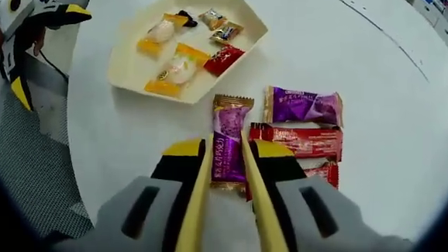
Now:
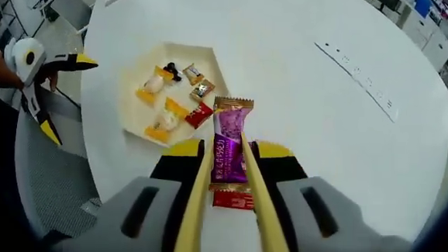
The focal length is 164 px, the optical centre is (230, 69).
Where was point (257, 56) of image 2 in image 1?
[285, 5]
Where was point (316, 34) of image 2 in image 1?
out of view
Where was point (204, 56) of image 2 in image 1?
[225, 2]
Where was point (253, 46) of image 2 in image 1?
out of view
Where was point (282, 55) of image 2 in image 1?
[311, 6]
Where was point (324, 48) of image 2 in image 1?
[350, 4]
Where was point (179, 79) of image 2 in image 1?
[194, 24]
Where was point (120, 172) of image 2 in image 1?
[106, 153]
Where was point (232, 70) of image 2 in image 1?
[260, 16]
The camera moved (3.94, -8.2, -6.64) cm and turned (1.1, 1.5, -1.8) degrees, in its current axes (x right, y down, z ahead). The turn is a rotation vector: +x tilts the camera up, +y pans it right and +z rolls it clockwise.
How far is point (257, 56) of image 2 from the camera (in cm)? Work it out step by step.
Same point in image 1: (285, 5)
Lens distortion: too large to triangulate
Estimated depth ≈ 34.4 cm
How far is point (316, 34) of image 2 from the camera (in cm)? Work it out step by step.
Same point in image 1: out of view, so can't triangulate
Estimated depth ≈ 39.2 cm
